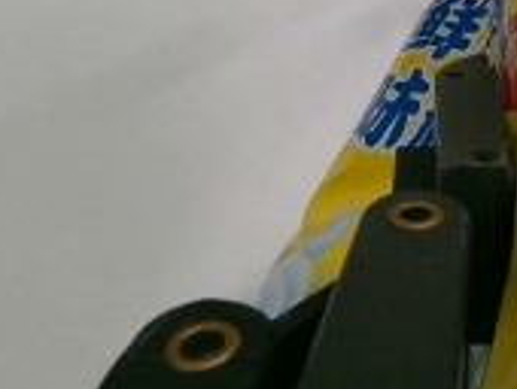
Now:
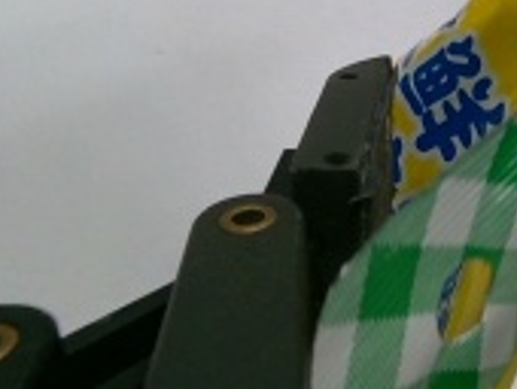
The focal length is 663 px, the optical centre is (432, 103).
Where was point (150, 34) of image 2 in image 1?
out of view
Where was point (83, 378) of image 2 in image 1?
on the gripper
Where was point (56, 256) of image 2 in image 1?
out of view
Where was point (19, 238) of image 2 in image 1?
out of view
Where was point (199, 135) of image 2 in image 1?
out of view
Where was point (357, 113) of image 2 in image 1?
on the gripper
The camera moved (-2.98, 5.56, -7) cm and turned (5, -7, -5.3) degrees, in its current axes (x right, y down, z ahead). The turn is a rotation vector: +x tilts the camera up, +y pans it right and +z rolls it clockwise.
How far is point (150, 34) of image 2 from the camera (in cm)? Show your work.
Match in image 1: out of view, so can't triangulate
Estimated depth ≈ 28.1 cm
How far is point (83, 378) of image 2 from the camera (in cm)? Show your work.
Match in image 1: it moves with the camera, so can't triangulate
Estimated depth ≈ 6.5 cm
